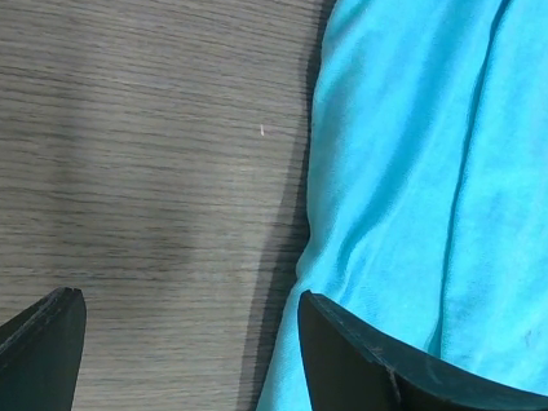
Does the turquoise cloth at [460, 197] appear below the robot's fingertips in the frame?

no

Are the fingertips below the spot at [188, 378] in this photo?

no

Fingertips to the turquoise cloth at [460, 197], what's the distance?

13.8 cm

